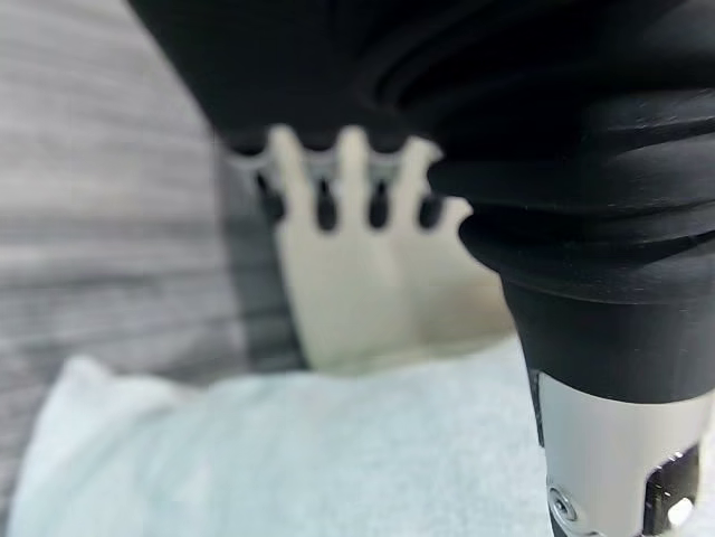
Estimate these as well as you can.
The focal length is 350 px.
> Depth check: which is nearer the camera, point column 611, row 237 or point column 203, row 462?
Point column 611, row 237.
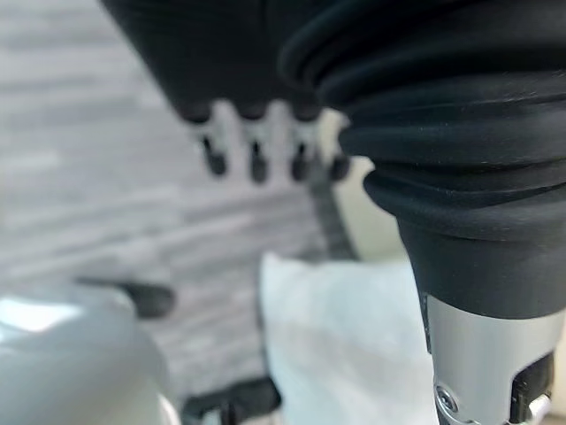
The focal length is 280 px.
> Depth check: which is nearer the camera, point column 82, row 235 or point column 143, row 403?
Point column 143, row 403.
